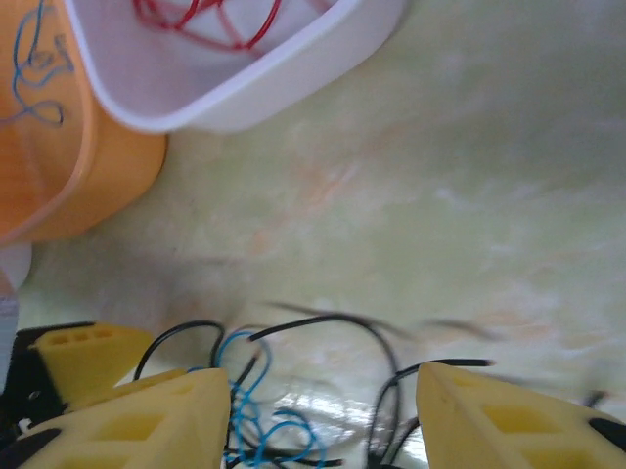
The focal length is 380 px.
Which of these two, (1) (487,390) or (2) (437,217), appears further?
(2) (437,217)

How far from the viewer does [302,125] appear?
211 mm

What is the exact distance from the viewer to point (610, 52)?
0.506ft

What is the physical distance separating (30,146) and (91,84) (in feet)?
0.551

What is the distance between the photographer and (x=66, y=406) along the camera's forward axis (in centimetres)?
21.3

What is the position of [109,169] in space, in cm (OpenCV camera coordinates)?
(-11.1, -3.5, 20.4)

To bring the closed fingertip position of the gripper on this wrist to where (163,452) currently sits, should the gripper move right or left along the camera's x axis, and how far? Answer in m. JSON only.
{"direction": "left", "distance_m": 0.025}

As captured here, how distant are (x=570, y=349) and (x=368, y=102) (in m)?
0.149

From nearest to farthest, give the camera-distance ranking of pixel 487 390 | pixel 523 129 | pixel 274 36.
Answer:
pixel 487 390 < pixel 523 129 < pixel 274 36

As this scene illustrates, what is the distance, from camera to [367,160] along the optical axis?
197 millimetres

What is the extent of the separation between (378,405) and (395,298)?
0.189 ft

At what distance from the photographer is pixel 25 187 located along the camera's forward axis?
29.3cm

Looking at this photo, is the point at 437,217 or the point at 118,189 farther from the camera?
the point at 118,189

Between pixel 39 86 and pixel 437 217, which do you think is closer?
pixel 437 217

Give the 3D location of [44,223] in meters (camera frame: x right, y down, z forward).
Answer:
(-0.152, -0.007, 0.211)

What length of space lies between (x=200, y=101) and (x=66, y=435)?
13.0cm

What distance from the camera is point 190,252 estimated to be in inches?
9.72

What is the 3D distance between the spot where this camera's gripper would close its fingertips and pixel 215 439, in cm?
2.7

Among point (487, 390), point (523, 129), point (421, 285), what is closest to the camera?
point (487, 390)

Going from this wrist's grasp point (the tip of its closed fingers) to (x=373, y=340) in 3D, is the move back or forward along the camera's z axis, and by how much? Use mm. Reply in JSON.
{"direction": "forward", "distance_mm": 107}

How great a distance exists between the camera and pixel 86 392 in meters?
0.221

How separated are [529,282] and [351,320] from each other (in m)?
0.088

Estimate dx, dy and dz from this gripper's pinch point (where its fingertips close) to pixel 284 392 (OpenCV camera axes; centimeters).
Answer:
(-2.0, 5.6, 13.0)

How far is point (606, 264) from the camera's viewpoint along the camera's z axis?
158 mm

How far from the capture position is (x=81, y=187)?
0.640 ft

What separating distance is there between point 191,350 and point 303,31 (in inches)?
7.96

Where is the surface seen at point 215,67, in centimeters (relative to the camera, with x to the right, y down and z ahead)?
(-6.0, -10.0, 22.7)
